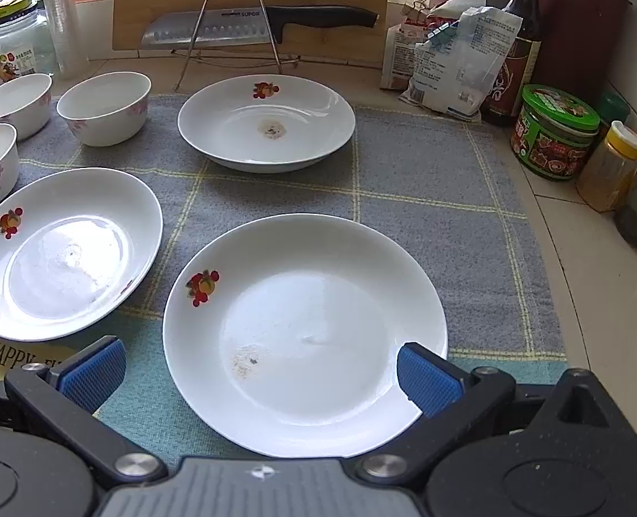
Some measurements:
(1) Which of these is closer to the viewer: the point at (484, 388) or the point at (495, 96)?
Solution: The point at (484, 388)
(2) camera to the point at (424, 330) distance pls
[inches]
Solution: 10.7 inches
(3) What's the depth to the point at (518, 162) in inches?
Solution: 18.1 inches
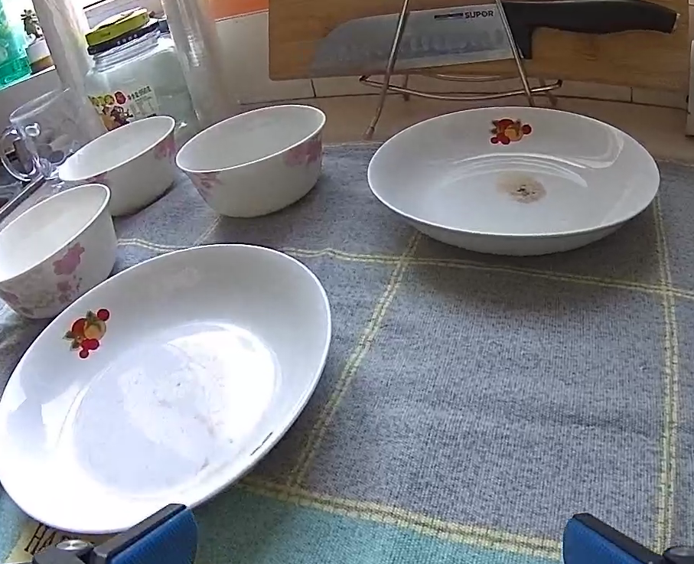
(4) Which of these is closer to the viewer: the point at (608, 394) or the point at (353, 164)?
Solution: The point at (608, 394)
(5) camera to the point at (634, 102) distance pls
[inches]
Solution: 18.8 inches
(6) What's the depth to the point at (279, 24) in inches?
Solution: 19.0 inches
